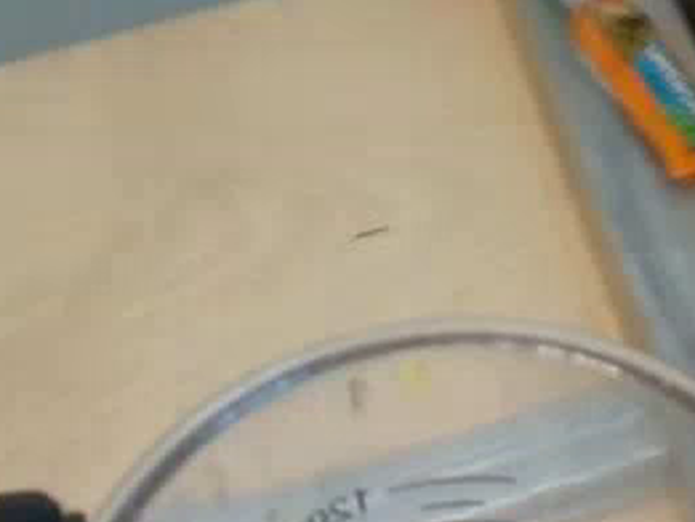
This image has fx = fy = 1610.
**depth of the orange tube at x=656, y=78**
The scene depth at the orange tube at x=656, y=78 is 20.4 inches.

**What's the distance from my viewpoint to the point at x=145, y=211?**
The point at x=145, y=211 is at a depth of 24.1 inches.

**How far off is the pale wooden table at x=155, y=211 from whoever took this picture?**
The image puts the pale wooden table at x=155, y=211 at a depth of 24.1 inches.

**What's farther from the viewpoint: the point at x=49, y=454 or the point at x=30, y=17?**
Between the point at x=49, y=454 and the point at x=30, y=17, the object deeper in the scene is the point at x=30, y=17.

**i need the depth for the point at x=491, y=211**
The camera's distance to the point at x=491, y=211 comes out to 22.8 inches.

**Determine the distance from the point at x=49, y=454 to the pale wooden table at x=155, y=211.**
The segment joining the point at x=49, y=454 and the pale wooden table at x=155, y=211 has a length of 4.2 inches.

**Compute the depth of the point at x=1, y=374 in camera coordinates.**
The point at x=1, y=374 is at a depth of 22.8 inches.

